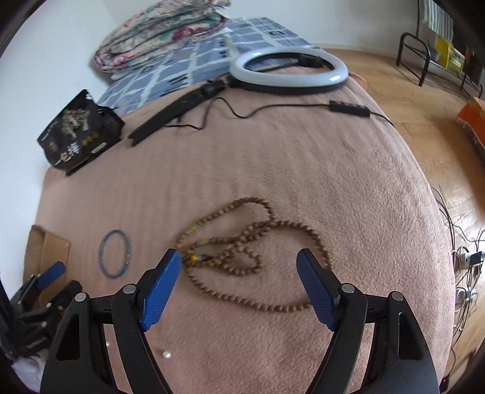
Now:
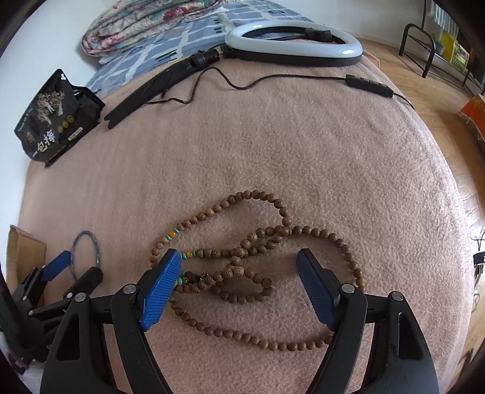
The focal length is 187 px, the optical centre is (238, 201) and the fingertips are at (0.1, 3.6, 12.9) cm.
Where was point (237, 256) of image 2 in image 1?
[239, 241]
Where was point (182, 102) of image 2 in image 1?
[196, 128]
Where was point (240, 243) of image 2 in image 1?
[241, 232]
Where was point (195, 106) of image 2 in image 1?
[207, 131]
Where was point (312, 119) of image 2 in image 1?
[297, 143]
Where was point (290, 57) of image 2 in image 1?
[283, 88]
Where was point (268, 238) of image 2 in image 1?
[260, 229]
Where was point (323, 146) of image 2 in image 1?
[303, 164]
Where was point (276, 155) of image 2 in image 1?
[267, 171]
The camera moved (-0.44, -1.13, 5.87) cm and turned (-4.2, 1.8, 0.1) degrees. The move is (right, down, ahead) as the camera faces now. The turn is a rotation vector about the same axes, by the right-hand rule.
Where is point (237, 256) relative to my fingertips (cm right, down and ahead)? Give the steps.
Same point in image 1: (239, 241)
Lens distortion: small
Without the rotation = (239, 241) rotated by (4.2, -1.8, -0.1) degrees = (233, 227)
Disparity in y = 227 − 256 = -29 px
Pixels from centre = 227 − 201 = 26 px
Depth = (focal length × move down − pixels from centre × move ahead) ÷ disparity = (187 × (-1.13) − 26 × 5.87) ÷ (-29) = (-211.31 − 152.62) ÷ (-29) = -363.93 ÷ (-29) = 12.5 cm
Right of the camera = (x − centre x) × depth ÷ focal length = (237 − 238) × 12.5 ÷ 187 = -0.1 cm
Down from the camera = (y − centre y) × depth ÷ focal length = (256 − 201) × 12.5 ÷ 187 = 3.7 cm
Offset = (right, down, depth) − fingertips = (-0.1, 3.7, 12.5) − (0.1, 3.6, 12.9) = (-0.2, 0.1, -0.4) cm
Between the fingers? yes
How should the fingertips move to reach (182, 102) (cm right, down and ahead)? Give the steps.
Same point in image 1: (196, 128)
Lens distortion: too large to triangulate
Estimated depth ≈ 20.1 cm
Right of the camera ≈ -7.1 cm
Down from the camera ≈ -12.3 cm
Offset = (right, down, depth) − fingertips = (-7.1, -12.3, 20.1) − (0.1, 3.6, 12.9) = (-7.2, -15.9, 7.2) cm
Between the fingers? no
